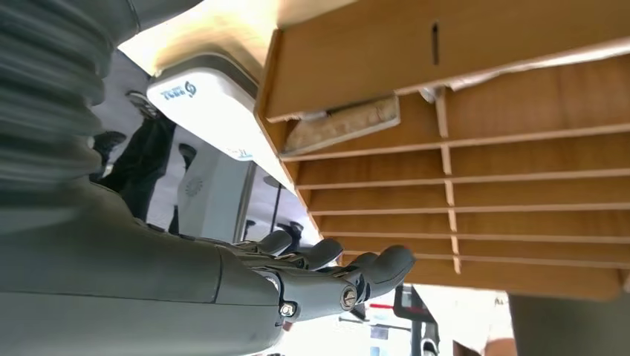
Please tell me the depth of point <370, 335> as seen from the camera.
It's about 561.2 centimetres away.
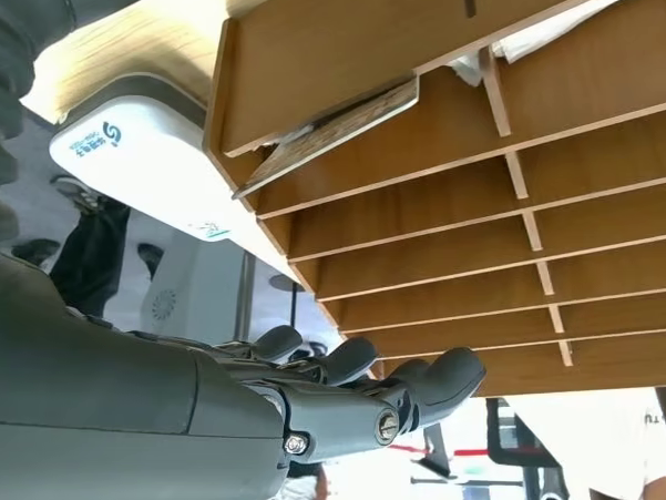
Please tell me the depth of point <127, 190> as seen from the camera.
It's about 26.2 centimetres away.
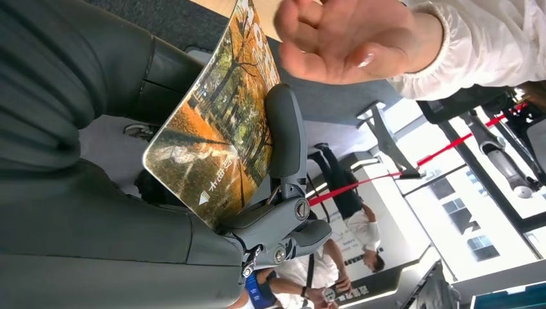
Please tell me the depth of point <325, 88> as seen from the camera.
It's about 243.4 centimetres away.
